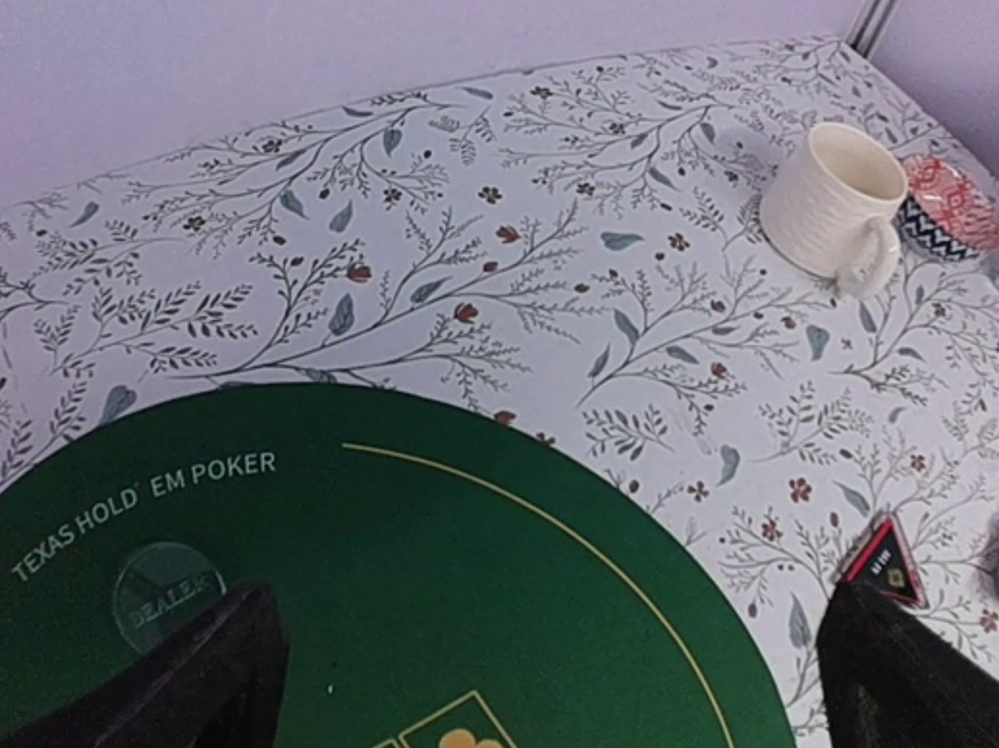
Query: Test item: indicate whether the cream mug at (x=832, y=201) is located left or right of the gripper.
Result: Right
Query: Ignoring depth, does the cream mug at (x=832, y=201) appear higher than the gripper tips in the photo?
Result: Yes
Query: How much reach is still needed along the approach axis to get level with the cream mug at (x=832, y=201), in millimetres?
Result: Approximately 360 millimetres
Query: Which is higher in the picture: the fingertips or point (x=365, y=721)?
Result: The fingertips
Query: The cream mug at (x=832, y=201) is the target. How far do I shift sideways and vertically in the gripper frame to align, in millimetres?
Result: Right 198 millimetres and down 40 millimetres
